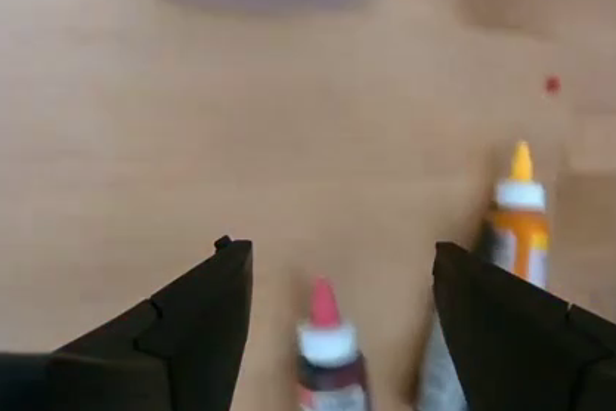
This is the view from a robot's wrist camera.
Operator: How far in front of the tool tip does the small red bottle sit along the gripper's pointing direction, ignoring sideways offset?
Robot: 3.5 inches
Operator: Check the wrist cam and decide if the hand goes up or down to aim at the small red bottle.
Robot: Down
